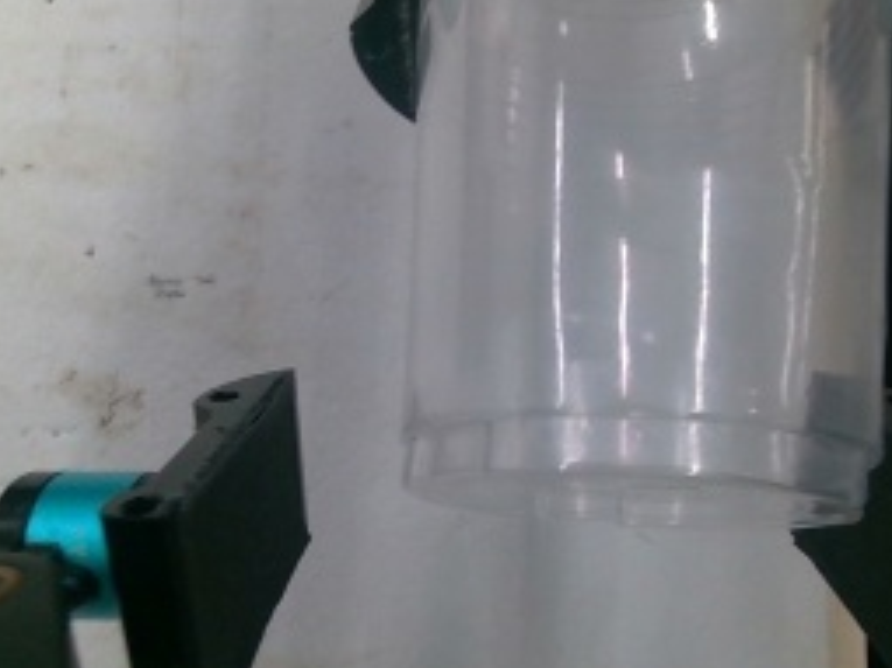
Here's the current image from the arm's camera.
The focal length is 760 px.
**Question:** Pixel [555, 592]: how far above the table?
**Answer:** 0.000 m

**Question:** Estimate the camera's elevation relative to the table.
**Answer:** 0.183 m

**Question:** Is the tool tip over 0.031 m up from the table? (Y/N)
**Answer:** Y

